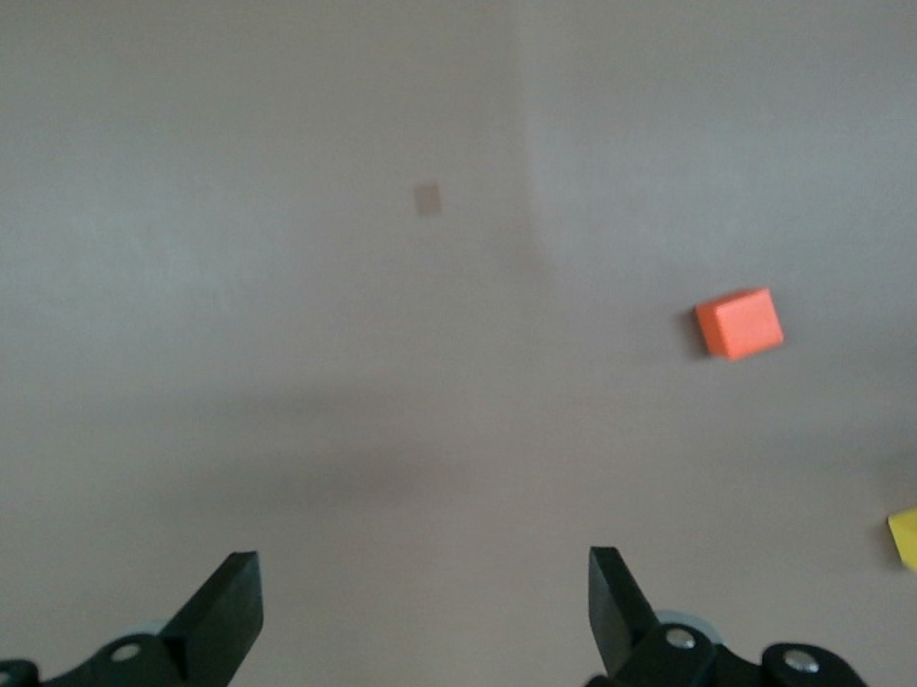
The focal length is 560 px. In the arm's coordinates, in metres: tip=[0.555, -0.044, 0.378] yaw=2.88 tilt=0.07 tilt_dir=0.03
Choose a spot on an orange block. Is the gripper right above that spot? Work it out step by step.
Orange block: at (740, 325)
Going straight down, the gripper lands at: (479, 370)
Gap right in the image ≈ 0.229 m
Gap up in the image ≈ 0.043 m
Image right, in the arm's axes = (cos(yaw), sin(yaw)) = (cos(2.88), sin(2.88)) = (-0.966, 0.259)
Image up, in the arm's axes = (-sin(yaw), cos(yaw)) = (-0.259, -0.966)
Move = gap right × image right + gap up × image up = 0.229 × (-0.966, 0.259) + 0.043 × (-0.259, -0.966) = (-0.232, 0.018) m
New position = tip + move = (0.555, -0.044) + (-0.232, 0.018) = (0.323, -0.026) m
Length of the move = √((-0.232)² + 0.018²) = 0.233 m
Lined up (within 0.02 m)? 0.233 ≥ 0.02, so no
